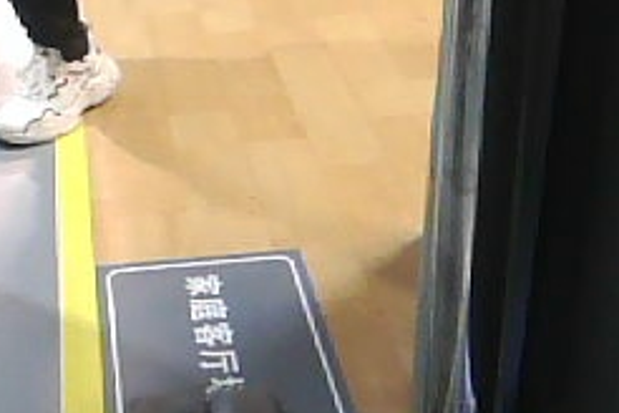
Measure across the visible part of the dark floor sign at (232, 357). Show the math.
Physical size ≈ 29.7 cm
Opposite edges: (111, 367), (331, 349)
Size in the image = √((331 - 111)² + (367 - 349)²) = 221 px
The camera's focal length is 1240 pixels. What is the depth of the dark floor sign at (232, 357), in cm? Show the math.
Distance from the camera = focal length × physical size / size in the image = 1240 × 29.7 / 221 = 166.6 cm
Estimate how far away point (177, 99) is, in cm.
237.8
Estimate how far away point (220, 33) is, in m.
2.647
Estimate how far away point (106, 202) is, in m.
2.046
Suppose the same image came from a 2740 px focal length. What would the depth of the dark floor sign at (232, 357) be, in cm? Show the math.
Distance from the camera = focal length × physical size / size in the image = 2740 × 29.7 / 221 = 368.2 cm
